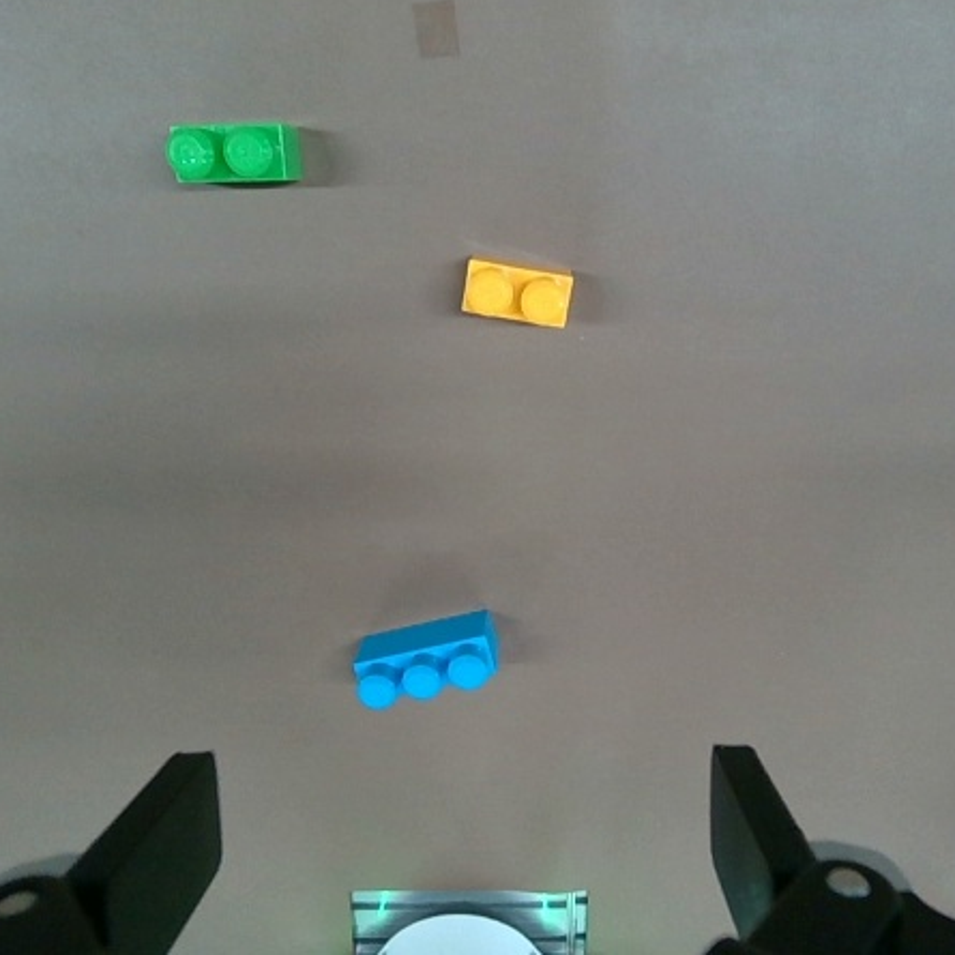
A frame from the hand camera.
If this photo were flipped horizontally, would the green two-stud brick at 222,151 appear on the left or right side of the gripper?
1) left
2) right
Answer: 2)
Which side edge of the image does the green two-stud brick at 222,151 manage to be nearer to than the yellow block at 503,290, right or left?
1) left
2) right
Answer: 1)
